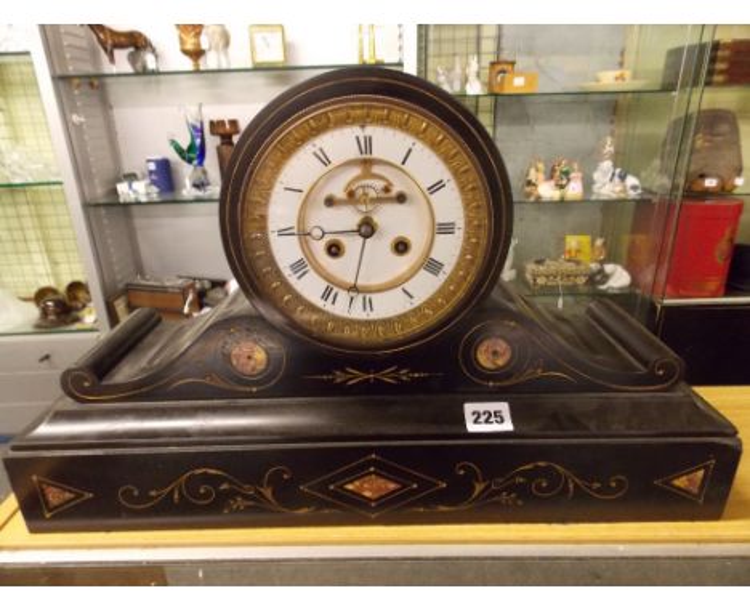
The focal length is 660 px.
- the small figurine @ (194, 151) camera distance: 0.878 meters.
- breadth of the brass bezel: 0.173 meters.
- the glass display shelf @ (215, 72) size along longest axis: 0.450 meters.
- the small figurine @ (194, 151) measured length: 0.114 meters.
- the brass bezel camera range: 0.450 meters.
- the glass display shelf @ (215, 72) z-depth: 0.870 meters.
